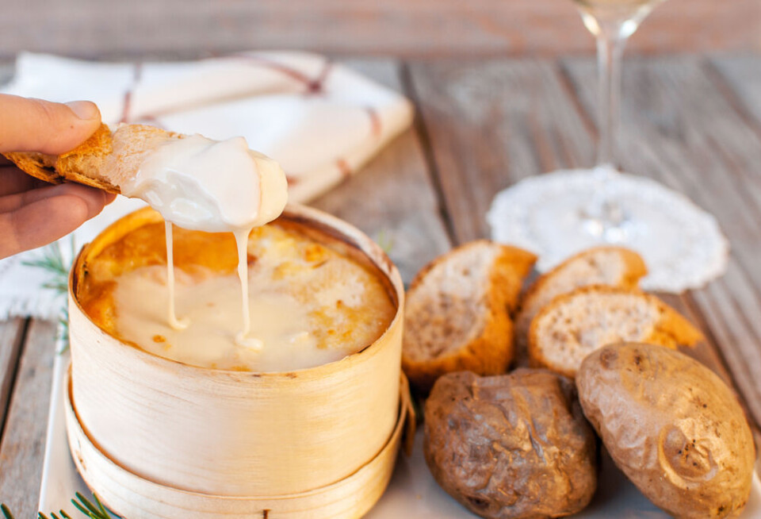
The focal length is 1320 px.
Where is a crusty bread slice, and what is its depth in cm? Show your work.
Pixel: (602, 326)
Edges: (529, 336), (681, 315)
Apparent span = sqrt((681 - 529)^2 + (336 - 315)^2) = 153 px
True span ≈ 6.0 cm
Distance = focal length * true span / apparent span = 1320 * 6.0 / 153 = 51.8 cm
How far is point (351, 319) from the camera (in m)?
0.455
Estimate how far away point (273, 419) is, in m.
0.419
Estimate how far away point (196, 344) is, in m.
0.436
